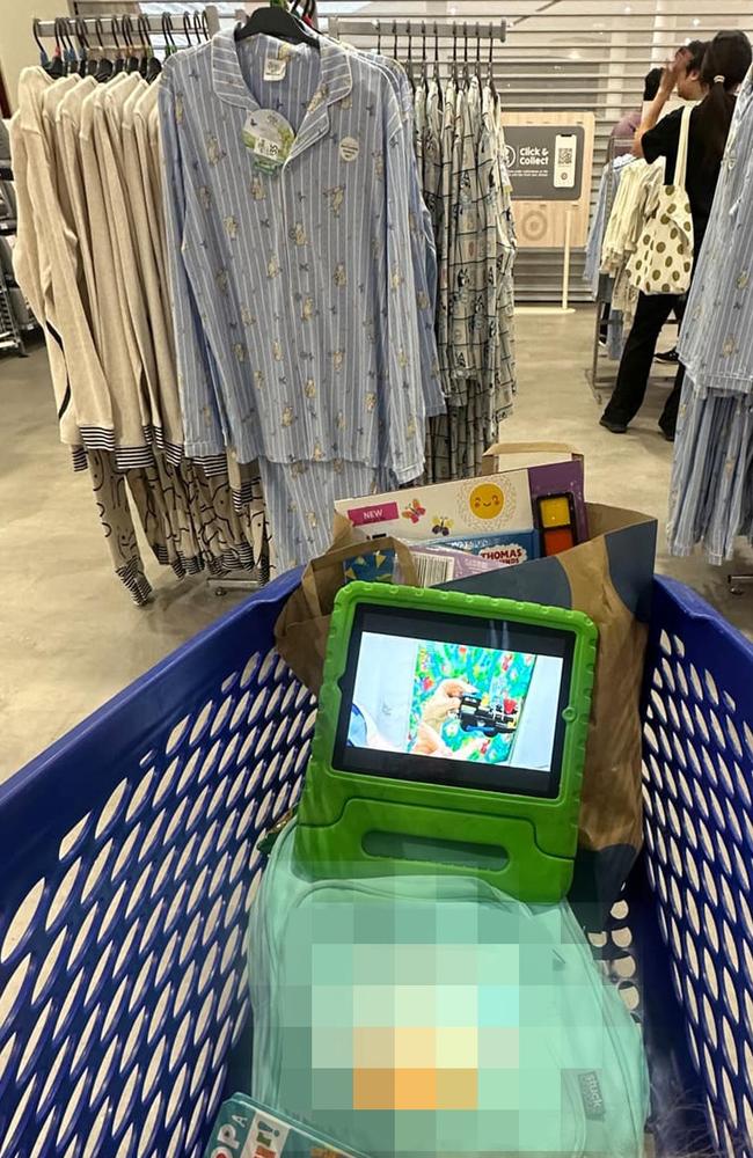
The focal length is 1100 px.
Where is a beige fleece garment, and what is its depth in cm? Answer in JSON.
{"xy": [110, 285], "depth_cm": 226.5}
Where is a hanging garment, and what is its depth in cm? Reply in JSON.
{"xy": [294, 259], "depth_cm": 204.4}
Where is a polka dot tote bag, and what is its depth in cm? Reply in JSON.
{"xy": [669, 231], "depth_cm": 330.3}
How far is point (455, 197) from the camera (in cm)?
239.3
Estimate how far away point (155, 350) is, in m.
2.330
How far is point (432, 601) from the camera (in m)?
1.268
